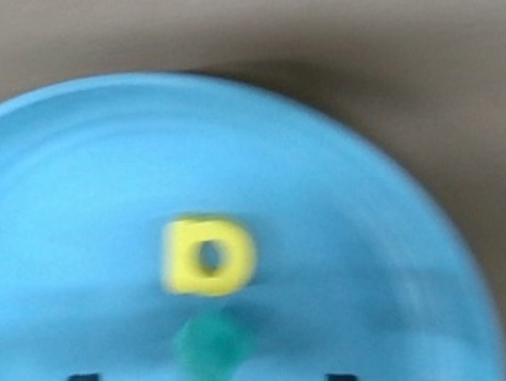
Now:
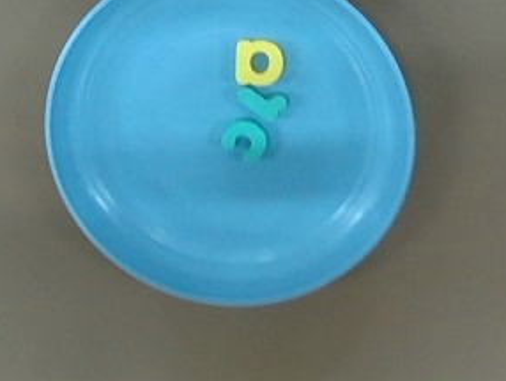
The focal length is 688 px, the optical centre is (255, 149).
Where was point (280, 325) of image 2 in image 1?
out of view
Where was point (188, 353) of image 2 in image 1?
out of view
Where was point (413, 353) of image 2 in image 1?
out of view
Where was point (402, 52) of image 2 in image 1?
[469, 213]
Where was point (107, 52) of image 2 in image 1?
out of view
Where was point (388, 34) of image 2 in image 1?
[440, 184]
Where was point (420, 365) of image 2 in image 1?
out of view
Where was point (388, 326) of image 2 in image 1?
out of view
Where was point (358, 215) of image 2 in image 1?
out of view
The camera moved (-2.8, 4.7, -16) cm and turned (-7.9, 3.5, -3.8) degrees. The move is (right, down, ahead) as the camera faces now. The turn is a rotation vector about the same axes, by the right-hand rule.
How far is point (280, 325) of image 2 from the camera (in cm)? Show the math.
Match in image 1: out of view, so can't triangulate
Depth by eye ≈ 43.6 cm
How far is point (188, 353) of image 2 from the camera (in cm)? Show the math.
Match in image 1: out of view, so can't triangulate
Depth by eye ≈ 44.8 cm
